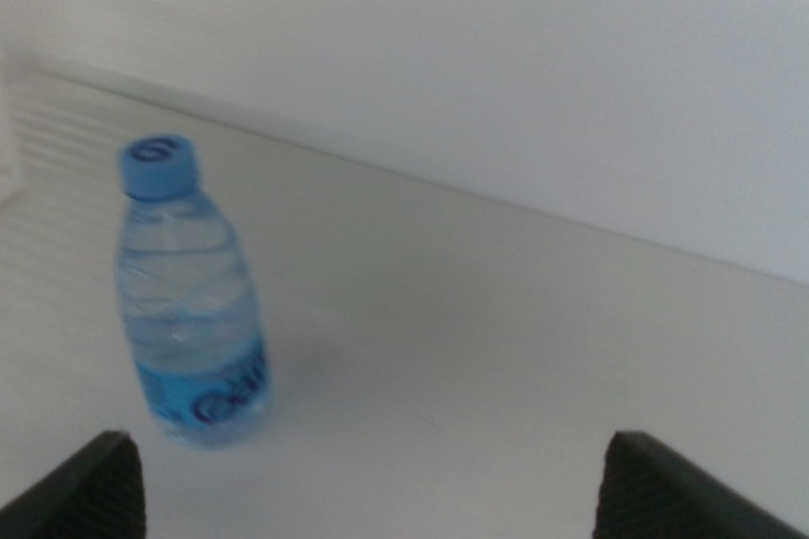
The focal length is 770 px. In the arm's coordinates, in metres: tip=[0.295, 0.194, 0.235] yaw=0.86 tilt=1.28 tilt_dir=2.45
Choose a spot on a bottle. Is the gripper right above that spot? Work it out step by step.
Bottle: at (189, 305)
Going straight down, the gripper lands: below the image
Error right in the image ≈ -0.078 m
Error up in the image ≈ 0.187 m
Image right, in the arm's axes = (cos(yaw), sin(yaw)) = (cos(0.86), sin(0.86)) = (0.652, 0.758)
Image up, in the arm's axes = (-sin(yaw), cos(yaw)) = (-0.758, 0.652)
Move = error right · image right + error up · image up = -0.078 · (0.652, 0.758) + 0.187 · (-0.758, 0.652) = (-0.193, 0.063) m
Goal = tip + move = (0.295, 0.194) + (-0.193, 0.063) = (0.102, 0.257) m
Distance to move = √((-0.193)² + 0.063²) = 0.203 m
Lined up (within 0.02 m)? 0.203 ≥ 0.02, so no
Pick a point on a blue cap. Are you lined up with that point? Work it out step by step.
Blue cap: at (158, 170)
Going straight down, the gripper lands: below the image
Error right in the image ≈ -0.080 m
Error up in the image ≈ 0.195 m
Image right, in the arm's axes = (cos(yaw), sin(yaw)) = (cos(0.86), sin(0.86)) = (0.652, 0.758)
Image up, in the arm's axes = (-sin(yaw), cos(yaw)) = (-0.758, 0.652)
Move = error right · image right + error up · image up = -0.080 · (0.652, 0.758) + 0.195 · (-0.758, 0.652) = (-0.200, 0.067) m
Goal = tip + move = (0.295, 0.194) + (-0.200, 0.067) = (0.095, 0.261) m
Distance to move = √((-0.200)² + 0.067²) = 0.211 m
Lined up (within 0.02 m)? 0.211 ≥ 0.02, so no
